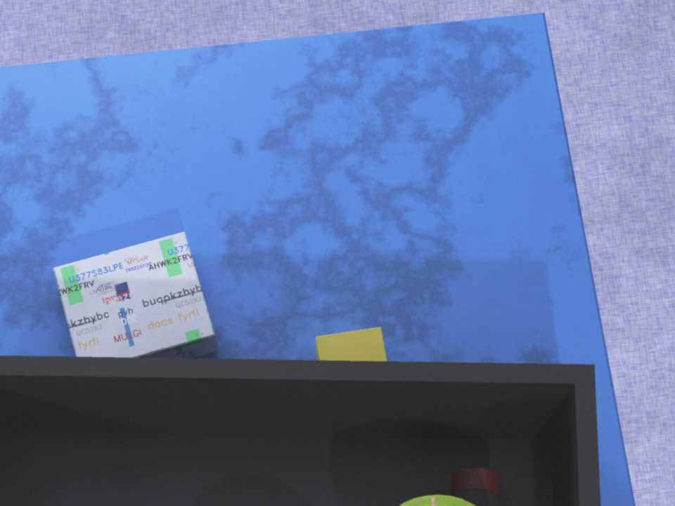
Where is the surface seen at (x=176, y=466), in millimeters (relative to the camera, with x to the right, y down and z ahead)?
(-102, 135, 1094)

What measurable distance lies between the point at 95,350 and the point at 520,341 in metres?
0.275

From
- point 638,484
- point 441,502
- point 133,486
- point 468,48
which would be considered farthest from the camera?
point 638,484

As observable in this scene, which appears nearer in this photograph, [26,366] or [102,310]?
[26,366]

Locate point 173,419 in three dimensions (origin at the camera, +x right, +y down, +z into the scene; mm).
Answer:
(-102, 104, 1072)

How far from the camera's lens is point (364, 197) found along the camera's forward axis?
1167mm

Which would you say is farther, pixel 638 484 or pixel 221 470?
pixel 638 484

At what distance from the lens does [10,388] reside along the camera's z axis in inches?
40.08

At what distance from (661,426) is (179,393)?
0.997 metres

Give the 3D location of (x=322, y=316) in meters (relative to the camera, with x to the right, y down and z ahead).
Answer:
(-0.010, 0.042, 1.135)

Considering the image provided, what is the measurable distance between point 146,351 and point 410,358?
171mm

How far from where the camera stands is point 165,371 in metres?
0.995

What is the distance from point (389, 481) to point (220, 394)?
13.7 centimetres

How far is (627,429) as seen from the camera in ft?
6.246

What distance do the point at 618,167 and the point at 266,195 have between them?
937 millimetres

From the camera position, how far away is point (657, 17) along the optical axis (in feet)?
6.886

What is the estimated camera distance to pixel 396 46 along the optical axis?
3.972ft

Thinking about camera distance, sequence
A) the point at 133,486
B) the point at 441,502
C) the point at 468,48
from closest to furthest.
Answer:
the point at 441,502, the point at 133,486, the point at 468,48

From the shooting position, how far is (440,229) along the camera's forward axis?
115.9 cm

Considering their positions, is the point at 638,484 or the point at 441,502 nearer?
the point at 441,502

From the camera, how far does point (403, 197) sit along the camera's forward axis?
1.167m

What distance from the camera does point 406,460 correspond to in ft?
3.594

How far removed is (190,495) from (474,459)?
181 mm
